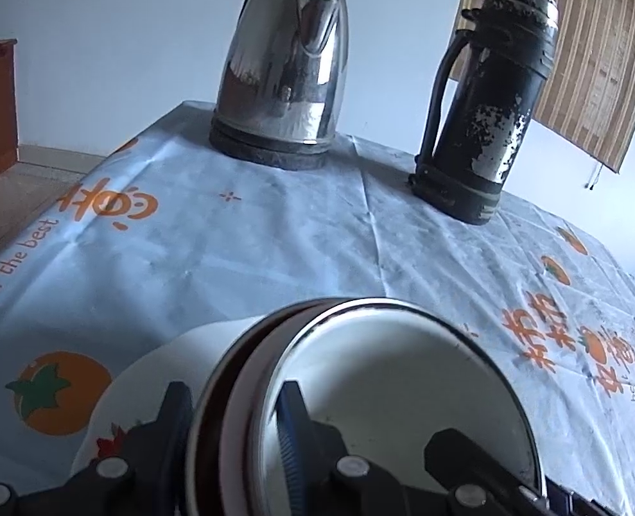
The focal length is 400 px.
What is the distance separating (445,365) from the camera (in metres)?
0.138

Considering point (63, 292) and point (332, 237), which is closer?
point (63, 292)

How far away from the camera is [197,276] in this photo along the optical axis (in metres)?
0.263

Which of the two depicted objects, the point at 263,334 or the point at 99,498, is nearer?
the point at 99,498

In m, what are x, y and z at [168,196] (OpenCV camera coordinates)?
(-0.135, -0.059, 0.340)

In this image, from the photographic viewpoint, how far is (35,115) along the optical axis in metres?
1.689

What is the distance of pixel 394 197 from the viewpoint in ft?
1.587

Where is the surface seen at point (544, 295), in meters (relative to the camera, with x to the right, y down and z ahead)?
(0.277, 0.037, 0.415)

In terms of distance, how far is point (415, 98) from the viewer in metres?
1.639

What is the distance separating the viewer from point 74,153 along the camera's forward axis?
1829 mm

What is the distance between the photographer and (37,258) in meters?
0.225

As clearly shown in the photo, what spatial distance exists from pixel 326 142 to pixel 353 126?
4.384 feet

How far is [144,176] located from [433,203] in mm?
357

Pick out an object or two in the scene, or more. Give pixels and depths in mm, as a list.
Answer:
- printed orange persimmon (59, 391): 158 mm
- worn black thermos (483, 99): 427 mm
- nested bowls (399, 401): 142 mm
- steel kettle (284, 67): 409 mm
- pale blue tablecloth (181, 253): 278 mm

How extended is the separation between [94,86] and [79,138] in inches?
12.74

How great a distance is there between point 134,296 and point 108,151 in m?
1.977

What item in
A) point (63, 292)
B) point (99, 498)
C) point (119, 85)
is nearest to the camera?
point (99, 498)

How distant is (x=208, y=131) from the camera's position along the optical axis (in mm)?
505
